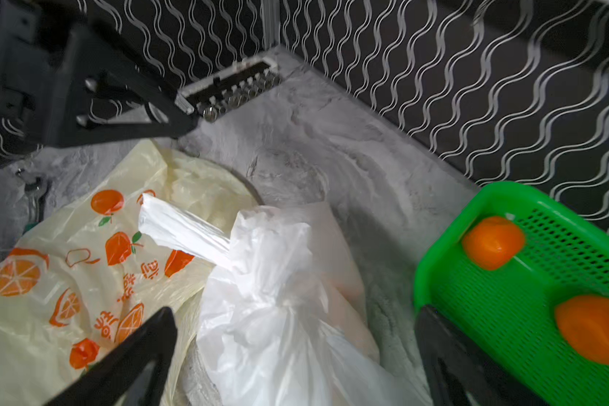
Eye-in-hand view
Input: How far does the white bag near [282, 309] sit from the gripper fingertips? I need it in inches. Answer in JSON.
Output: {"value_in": 3.8}
